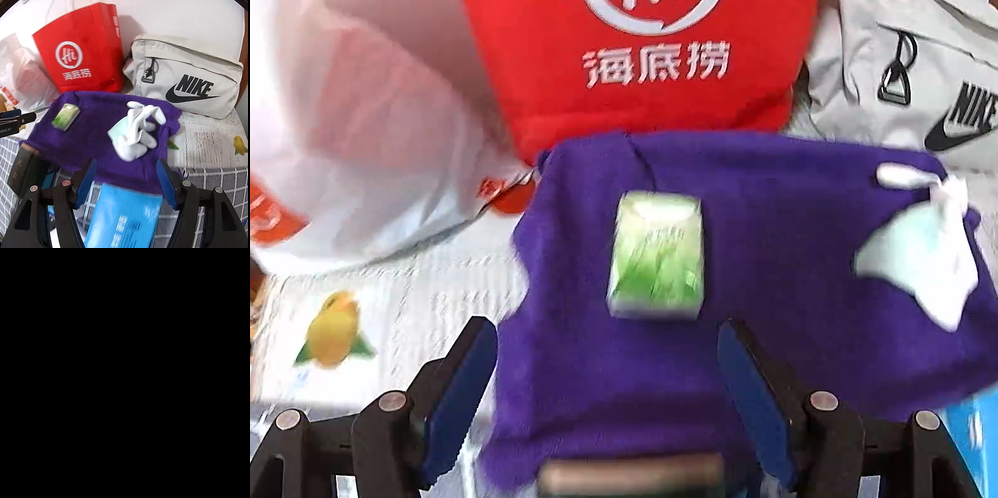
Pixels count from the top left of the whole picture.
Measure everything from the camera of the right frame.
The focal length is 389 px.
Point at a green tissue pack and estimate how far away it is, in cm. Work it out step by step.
Location: (657, 256)
Endpoints: (653, 318), (659, 193)
Apparent span = √((659 - 653)² + (318 - 193)²) = 125 px
Real span ≈ 7.9 cm
Depth = focal length × real span / apparent span = 389 × 7.9 / 125 = 24.6 cm
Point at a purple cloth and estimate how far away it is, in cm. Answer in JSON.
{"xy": [741, 284], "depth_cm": 23.8}
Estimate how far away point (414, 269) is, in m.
0.266
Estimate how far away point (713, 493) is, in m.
0.127
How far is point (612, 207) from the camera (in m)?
0.266
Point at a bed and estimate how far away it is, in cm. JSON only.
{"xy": [413, 284], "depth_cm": 25.9}
